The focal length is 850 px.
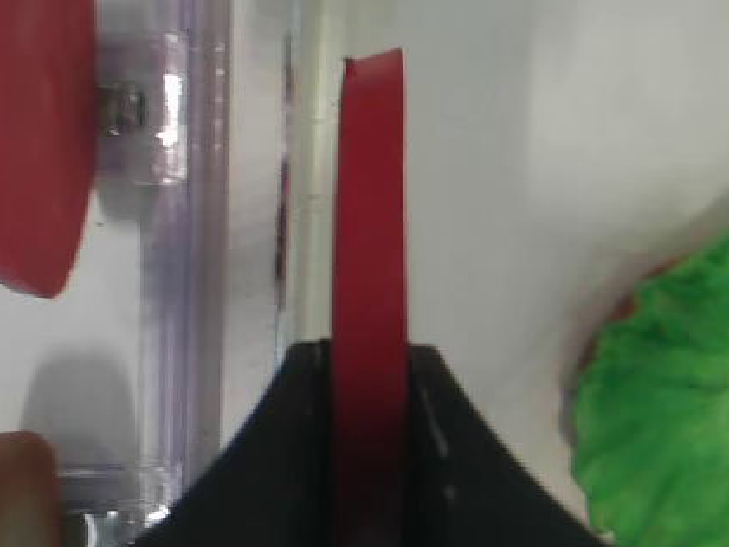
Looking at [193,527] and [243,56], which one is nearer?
[193,527]

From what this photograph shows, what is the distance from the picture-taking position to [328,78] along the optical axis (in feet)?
0.715

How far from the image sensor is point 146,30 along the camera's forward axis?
21.0cm

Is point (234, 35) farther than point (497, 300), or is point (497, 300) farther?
point (497, 300)

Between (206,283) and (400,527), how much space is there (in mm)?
139

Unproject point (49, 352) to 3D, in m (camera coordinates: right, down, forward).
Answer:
(-0.084, 0.021, 0.229)

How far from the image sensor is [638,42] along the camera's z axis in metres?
0.226

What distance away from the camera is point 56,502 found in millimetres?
210

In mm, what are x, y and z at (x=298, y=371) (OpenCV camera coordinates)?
(-8, 12, 108)

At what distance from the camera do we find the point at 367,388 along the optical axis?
99mm

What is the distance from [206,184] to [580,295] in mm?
109

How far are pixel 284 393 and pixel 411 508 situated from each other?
0.062ft

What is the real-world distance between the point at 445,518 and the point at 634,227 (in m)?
0.179

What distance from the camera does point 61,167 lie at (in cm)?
16.1

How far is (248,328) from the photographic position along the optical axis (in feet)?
0.765

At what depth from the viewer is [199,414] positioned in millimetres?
238

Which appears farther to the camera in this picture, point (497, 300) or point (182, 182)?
point (497, 300)

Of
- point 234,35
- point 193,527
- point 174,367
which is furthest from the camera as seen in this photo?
point 174,367

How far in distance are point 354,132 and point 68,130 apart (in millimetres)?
84

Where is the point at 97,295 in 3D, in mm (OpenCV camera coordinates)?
(-71, 6, 227)

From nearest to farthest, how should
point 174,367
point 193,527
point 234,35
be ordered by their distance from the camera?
point 193,527 → point 234,35 → point 174,367

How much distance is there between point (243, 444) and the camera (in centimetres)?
9.1

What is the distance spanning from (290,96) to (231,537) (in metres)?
0.160
